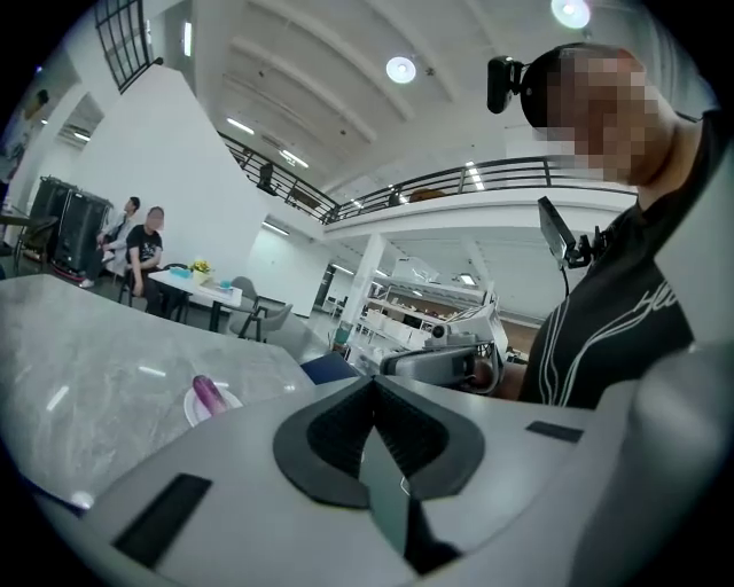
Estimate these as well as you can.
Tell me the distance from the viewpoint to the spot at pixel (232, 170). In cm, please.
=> It's about 205.4 cm away.
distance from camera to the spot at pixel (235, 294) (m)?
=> I'd estimate 1.337 m.
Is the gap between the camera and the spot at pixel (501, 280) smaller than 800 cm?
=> Yes.
